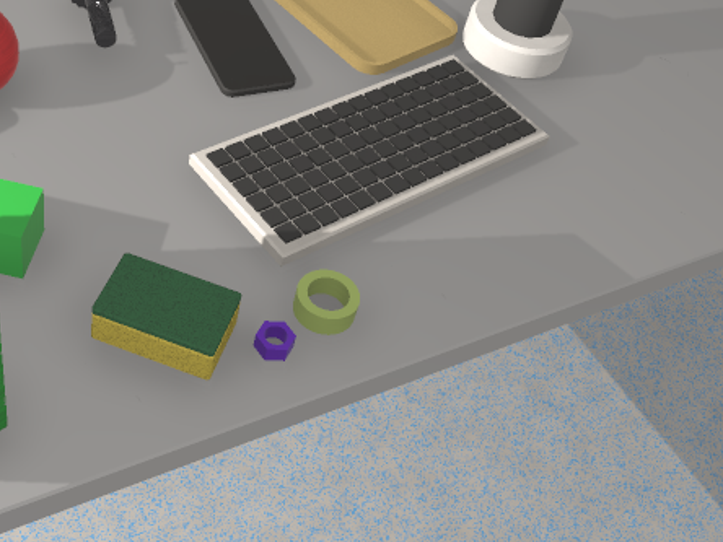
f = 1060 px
> The nut near column 277, row 332 closer than 1900 mm to the lens?
yes
> From where this photo was taken, how far away is the sponge near column 165, row 316 in mm? Use a full sentence.
The sponge near column 165, row 316 sits 720 mm from the camera.
> Checking: how far is pixel column 334, row 142 from my camera right now in mm? Use a full sentence.
The camera is separated from pixel column 334, row 142 by 903 mm.
> Camera-to-pixel column 376, row 132 range in mm? Use a full sentence.
Seen from the camera, pixel column 376, row 132 lies at a depth of 923 mm.
> Find the depth of pixel column 126, row 30. In mm, please. Use a full sentence.
The range from the camera to pixel column 126, row 30 is 975 mm.
> Checking: how far is pixel column 131, row 380 from my camera right now in mm? Use a full sentence.
As far as I can tell, pixel column 131, row 380 is 721 mm from the camera.
> How much distance separates the camera from pixel column 508, row 145 in mm? Use a full sentence.
From the viewpoint of this photo, pixel column 508, row 145 is 951 mm away.
